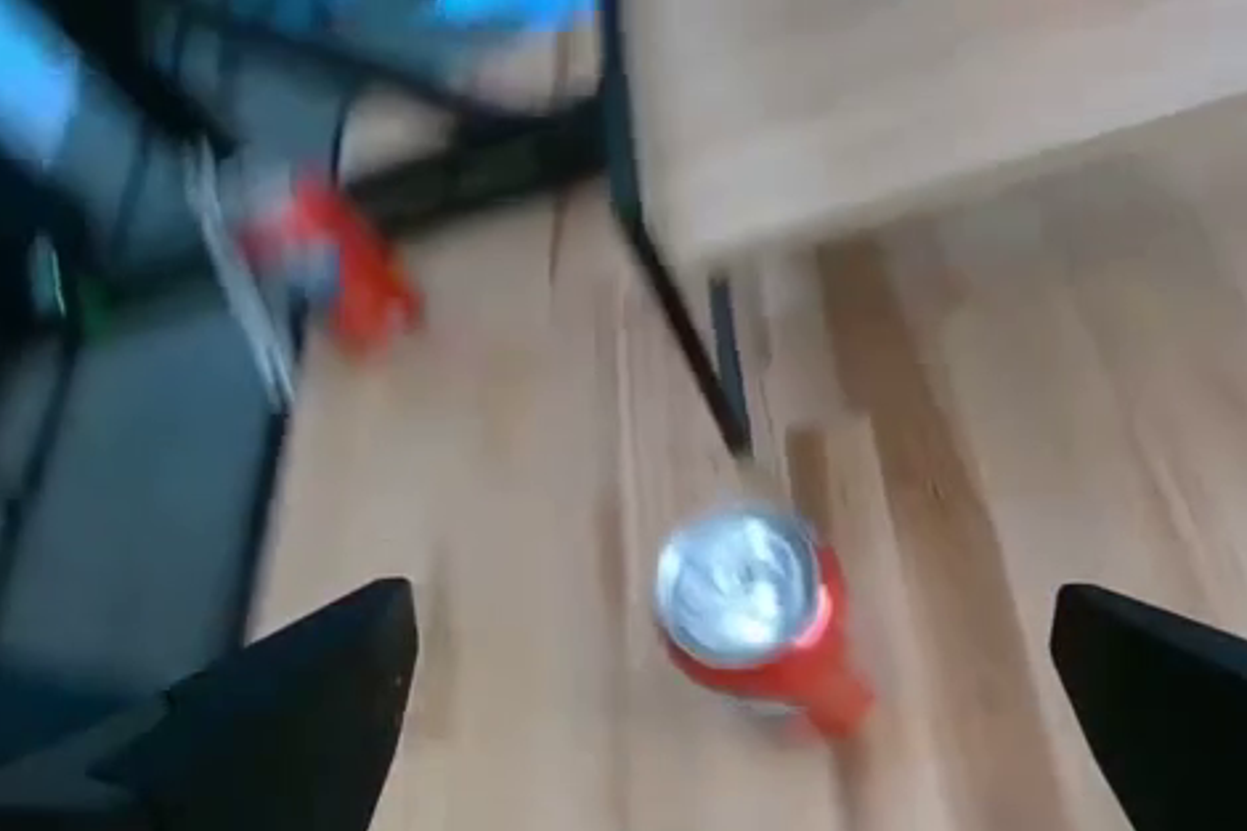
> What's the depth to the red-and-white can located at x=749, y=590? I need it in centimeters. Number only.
27.0
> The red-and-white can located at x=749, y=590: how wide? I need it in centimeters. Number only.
5.7
